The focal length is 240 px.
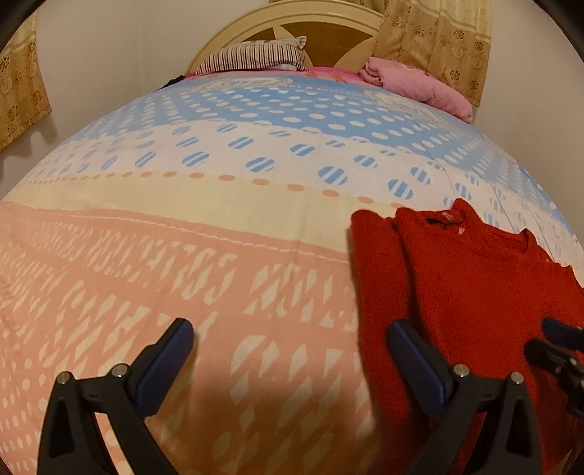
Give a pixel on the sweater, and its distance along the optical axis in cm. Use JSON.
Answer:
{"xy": [468, 291], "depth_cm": 11.6}

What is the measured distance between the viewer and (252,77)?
77.3 cm

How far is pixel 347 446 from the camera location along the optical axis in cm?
7.4

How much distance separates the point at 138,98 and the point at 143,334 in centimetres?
95.5

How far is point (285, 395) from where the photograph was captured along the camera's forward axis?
0.304 feet

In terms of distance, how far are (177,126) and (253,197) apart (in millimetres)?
237

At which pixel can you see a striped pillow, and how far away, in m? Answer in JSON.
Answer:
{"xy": [253, 58], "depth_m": 0.989}

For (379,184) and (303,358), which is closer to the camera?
(303,358)

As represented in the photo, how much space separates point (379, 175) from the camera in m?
0.235

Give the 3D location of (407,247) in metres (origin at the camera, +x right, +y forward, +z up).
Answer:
(0.072, 0.135, -0.005)

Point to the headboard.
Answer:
[295,30]

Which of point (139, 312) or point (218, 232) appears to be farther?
point (218, 232)

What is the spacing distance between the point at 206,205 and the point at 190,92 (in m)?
0.663

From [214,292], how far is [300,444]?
0.094 meters

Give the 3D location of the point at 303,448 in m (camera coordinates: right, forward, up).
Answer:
(0.005, 0.074, -0.094)

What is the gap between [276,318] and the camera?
122mm

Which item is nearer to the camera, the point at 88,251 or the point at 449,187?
the point at 88,251

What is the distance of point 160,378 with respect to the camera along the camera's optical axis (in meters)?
0.068

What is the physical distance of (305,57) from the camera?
45.62 inches

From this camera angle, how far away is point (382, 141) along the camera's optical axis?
32.6 cm

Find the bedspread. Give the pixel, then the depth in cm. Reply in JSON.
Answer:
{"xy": [180, 229], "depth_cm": 16.1}
